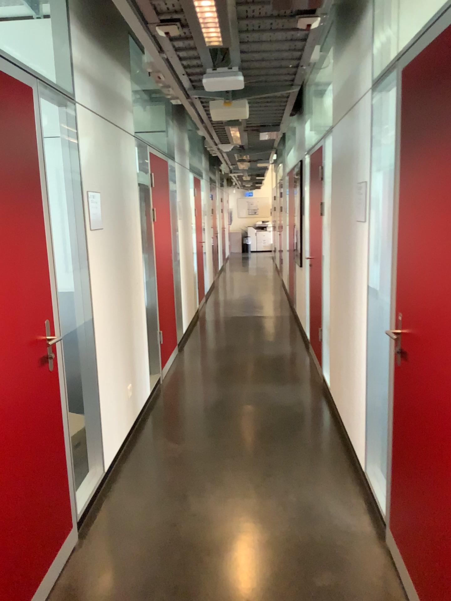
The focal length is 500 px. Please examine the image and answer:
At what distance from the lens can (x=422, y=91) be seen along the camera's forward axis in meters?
1.68

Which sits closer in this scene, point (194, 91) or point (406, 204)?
point (406, 204)

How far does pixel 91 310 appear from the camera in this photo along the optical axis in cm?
279

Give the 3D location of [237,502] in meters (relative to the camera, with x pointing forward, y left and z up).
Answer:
(2.69, -0.07, -1.13)

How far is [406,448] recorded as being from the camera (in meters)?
1.94

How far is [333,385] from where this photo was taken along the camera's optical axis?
377 cm

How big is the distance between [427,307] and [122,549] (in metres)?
1.76

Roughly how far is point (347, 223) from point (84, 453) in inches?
84.6

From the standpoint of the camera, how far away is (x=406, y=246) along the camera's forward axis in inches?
74.7

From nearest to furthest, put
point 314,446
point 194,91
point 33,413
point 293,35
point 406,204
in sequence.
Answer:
1. point 406,204
2. point 33,413
3. point 293,35
4. point 194,91
5. point 314,446

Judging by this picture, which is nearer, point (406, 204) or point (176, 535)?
point (406, 204)

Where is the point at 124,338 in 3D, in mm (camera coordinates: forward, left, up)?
(3488, 700, -309)

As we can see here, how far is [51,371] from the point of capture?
7.07ft

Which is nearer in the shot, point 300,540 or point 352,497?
point 300,540

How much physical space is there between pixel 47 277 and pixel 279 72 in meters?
1.67

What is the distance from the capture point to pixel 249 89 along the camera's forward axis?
3010 millimetres

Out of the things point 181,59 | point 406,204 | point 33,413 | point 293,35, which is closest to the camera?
point 406,204

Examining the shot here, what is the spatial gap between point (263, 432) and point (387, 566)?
1443 mm

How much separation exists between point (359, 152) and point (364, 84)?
0.37 metres

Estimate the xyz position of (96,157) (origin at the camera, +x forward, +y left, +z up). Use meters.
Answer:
(2.89, 0.74, 0.79)

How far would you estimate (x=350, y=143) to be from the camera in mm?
3070

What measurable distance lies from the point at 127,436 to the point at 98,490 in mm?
722

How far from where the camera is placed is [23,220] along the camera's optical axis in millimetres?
1935
